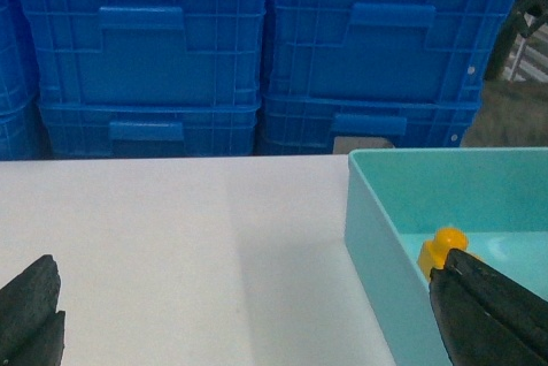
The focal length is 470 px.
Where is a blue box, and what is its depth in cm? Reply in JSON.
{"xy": [116, 44], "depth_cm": 59.8}
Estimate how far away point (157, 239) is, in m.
0.48
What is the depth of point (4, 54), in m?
0.58
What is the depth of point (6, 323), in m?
0.08
